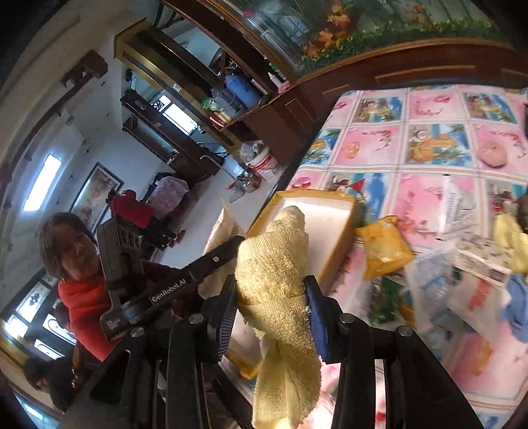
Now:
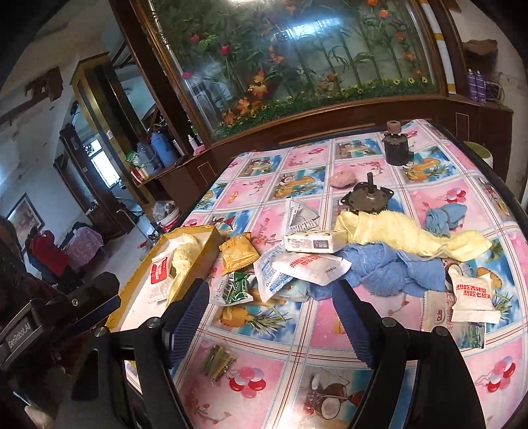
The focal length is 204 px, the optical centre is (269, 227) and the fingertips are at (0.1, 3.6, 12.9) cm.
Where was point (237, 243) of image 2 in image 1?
[384, 234]
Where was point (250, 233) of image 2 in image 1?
[395, 214]
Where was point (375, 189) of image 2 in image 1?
out of view
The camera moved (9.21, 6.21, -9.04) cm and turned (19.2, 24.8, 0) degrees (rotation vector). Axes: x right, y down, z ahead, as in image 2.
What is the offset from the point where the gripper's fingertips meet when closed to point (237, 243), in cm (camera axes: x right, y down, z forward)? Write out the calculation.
Same point in image 1: (384, 234)
Lens distortion: large, but it has little effect on this depth
Without the rotation = (384, 234) rotated by (-19.2, -24.8, 0) degrees = (289, 301)
Parallax in y = 301 - 243 = 58 px
Pixels from centre = 301 - 227 = 74 px
Depth = (focal length · move down - pixels from centre · move ahead) / parallax = (204 · 6.21 - 74 · (-9.04)) / 58 = (1266.84 - (-668.96)) / 58 = 1935.8 / 58 = 33.4 cm
Right of the camera ≈ -5.4 cm
Down from the camera ≈ 2.7 cm
From the fingertips = (right, down, depth) - fingertips = (-5.4, 2.7, 33.4) - (0.1, 3.6, 12.9) = (-5.5, -0.9, 20.5) cm
Between the fingers? no
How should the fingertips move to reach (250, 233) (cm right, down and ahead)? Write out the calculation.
Same point in image 1: (395, 214)
Lens distortion: large, but it has little effect on this depth
Without the rotation = (395, 214) rotated by (-19.2, -24.8, 0) degrees = (295, 282)
Parallax in y = 282 - 233 = 49 px
Pixels from centre = 282 - 227 = 55 px
Depth = (focal length · move down - pixels from centre · move ahead) / parallax = (204 · 6.21 - 55 · (-9.04)) / 49 = (1266.84 - (-497.2)) / 49 = 1764.04 / 49 = 36.0 cm
Right of the camera = (x - centre x) · depth / focal length = (250 - 269) · 36.0 / 204 = -3.4 cm
Down from the camera = (y - centre y) · depth / focal length = (233 - 227) · 36.0 / 204 = 1.1 cm
From the fingertips = (right, down, depth) - fingertips = (-3.4, 1.1, 36.0) - (0.1, 3.6, 12.9) = (-3.5, -2.5, 23.1) cm
Between the fingers? no
